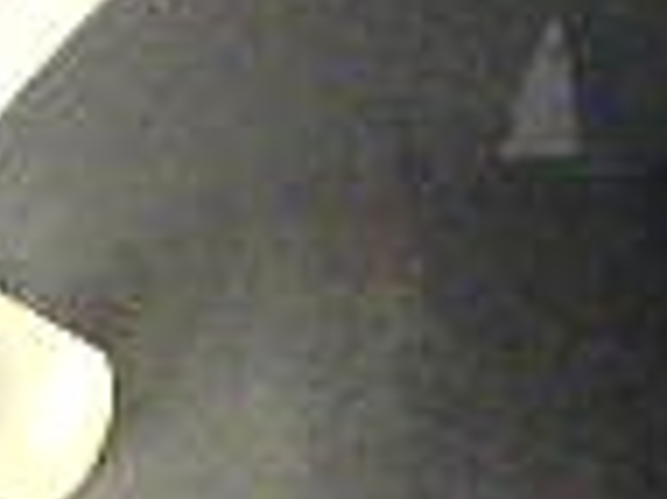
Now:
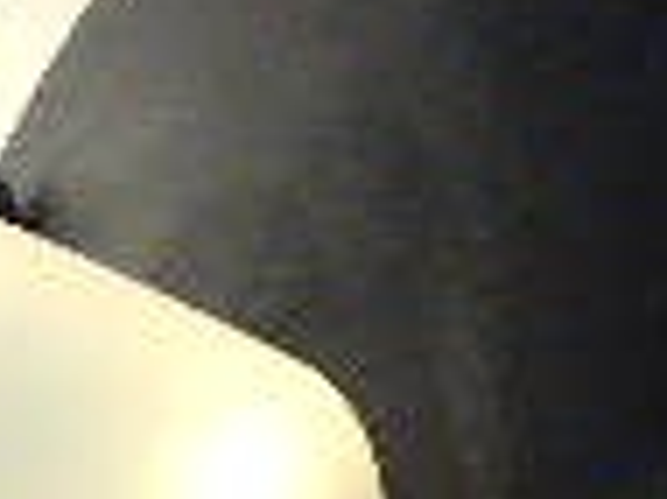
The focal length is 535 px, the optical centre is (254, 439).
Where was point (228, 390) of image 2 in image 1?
[45, 339]
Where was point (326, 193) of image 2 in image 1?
[114, 275]
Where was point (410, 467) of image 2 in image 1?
[122, 382]
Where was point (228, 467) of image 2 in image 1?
[41, 359]
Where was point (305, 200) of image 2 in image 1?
[106, 277]
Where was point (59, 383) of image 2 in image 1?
out of view
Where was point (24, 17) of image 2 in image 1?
out of view
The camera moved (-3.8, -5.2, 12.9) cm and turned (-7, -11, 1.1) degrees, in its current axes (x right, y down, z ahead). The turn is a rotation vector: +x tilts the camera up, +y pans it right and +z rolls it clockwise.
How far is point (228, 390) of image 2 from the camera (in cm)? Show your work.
Match in image 1: (45, 339)
Lens distortion: too large to triangulate
Estimated depth ≈ 6.1 cm
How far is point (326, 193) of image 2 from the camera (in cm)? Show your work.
Match in image 1: (114, 275)
Lens distortion: too large to triangulate
Estimated depth ≈ 11.4 cm
